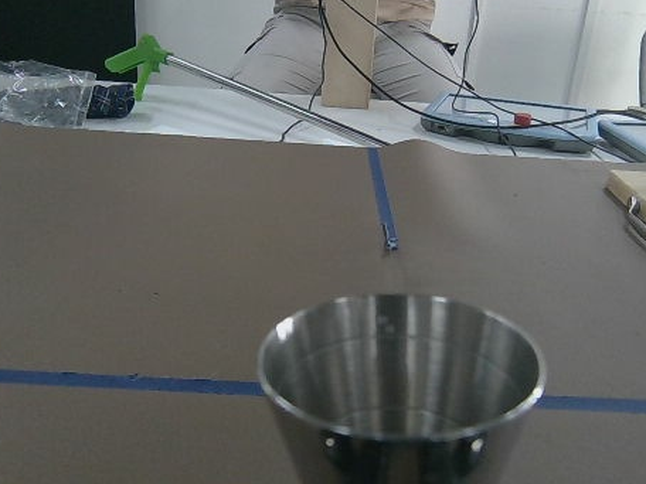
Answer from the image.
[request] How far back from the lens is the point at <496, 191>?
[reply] The depth is 58 cm.
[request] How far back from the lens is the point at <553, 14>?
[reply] The depth is 247 cm.
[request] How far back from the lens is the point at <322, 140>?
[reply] The depth is 104 cm.
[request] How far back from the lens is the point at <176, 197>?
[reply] The depth is 52 cm.
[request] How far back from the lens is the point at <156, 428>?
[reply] The depth is 29 cm.
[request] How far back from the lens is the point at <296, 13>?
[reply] The depth is 161 cm.
